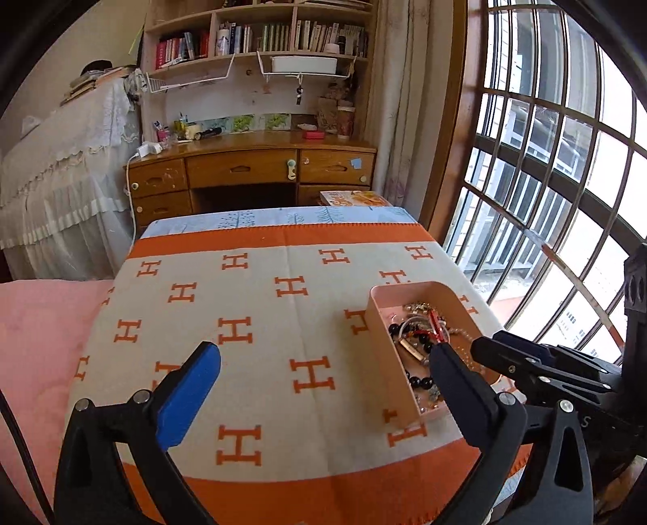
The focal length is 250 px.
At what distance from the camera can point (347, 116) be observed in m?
1.035

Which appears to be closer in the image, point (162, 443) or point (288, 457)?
point (162, 443)

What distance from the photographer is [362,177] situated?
1.048 m

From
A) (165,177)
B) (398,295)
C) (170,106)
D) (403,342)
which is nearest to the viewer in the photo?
(403,342)

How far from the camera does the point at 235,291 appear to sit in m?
0.356

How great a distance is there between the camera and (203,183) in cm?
95.7

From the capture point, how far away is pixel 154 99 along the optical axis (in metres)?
0.868

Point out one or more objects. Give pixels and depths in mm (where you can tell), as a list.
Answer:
- tray (382, 347): 274 mm
- wooden desk (251, 166): 949 mm
- barred window (546, 182)
- pink cloth (37, 323)

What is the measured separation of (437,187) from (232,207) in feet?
2.974

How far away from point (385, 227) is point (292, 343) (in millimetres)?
352

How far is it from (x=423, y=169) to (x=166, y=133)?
1357 millimetres

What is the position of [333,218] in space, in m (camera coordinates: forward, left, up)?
(0.556, -0.027, 0.128)

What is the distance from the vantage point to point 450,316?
322 millimetres

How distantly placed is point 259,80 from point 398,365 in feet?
5.096

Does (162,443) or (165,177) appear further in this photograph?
(165,177)

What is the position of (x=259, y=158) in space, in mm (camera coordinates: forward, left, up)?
(936, 258, 483)

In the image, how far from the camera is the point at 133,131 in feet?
2.826

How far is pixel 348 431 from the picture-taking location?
0.214 m
